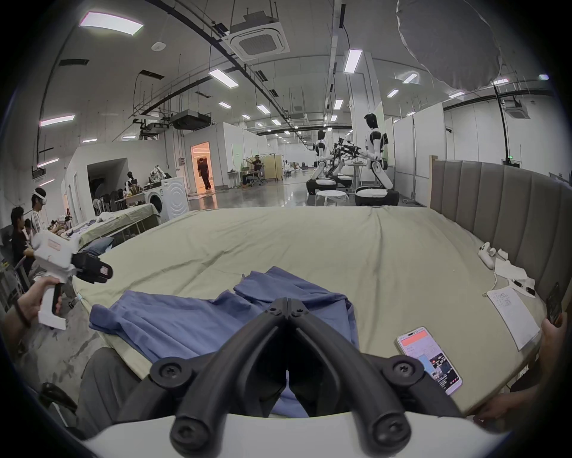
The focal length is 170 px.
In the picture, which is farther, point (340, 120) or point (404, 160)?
point (340, 120)

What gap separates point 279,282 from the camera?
1.255 feet

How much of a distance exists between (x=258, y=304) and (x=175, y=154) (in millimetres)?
8599

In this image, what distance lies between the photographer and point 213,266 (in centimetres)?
49.5

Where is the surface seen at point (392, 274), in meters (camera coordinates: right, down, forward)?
(0.281, 0.119, 0.381)

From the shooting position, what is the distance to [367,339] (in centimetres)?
23.0

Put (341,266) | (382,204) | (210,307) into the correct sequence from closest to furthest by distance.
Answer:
(210,307) < (341,266) < (382,204)

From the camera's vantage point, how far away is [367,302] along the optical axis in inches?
12.31

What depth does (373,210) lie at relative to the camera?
37.87 inches

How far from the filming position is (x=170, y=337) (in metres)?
0.226

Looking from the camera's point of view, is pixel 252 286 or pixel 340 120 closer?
pixel 252 286

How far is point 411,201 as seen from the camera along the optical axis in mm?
2809

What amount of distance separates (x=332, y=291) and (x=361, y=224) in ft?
1.584

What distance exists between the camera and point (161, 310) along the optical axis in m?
0.292

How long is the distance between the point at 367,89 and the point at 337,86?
64.03 inches

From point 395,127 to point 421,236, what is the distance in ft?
13.381

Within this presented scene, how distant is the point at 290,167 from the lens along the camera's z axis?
7643mm

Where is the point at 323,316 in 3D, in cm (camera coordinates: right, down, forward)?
(6.9, 15.9, 28.1)

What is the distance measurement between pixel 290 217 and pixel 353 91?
646.3 cm

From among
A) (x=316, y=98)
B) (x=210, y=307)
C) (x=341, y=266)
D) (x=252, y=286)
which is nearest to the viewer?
(x=210, y=307)

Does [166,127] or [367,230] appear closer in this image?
[367,230]

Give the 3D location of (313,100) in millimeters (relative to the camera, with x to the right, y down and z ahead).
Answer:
(1392, -6430, 6795)

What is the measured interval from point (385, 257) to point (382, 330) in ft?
0.901
